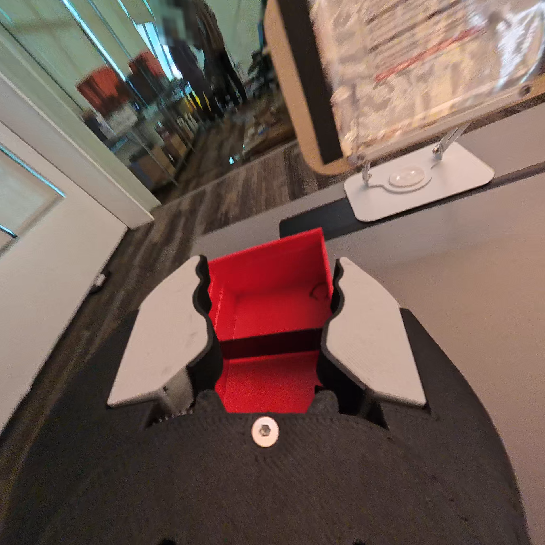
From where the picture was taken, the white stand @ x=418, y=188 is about 43.2cm away.
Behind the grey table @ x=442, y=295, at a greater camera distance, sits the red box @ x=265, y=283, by 11.6cm.
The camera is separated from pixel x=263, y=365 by 35.6cm.
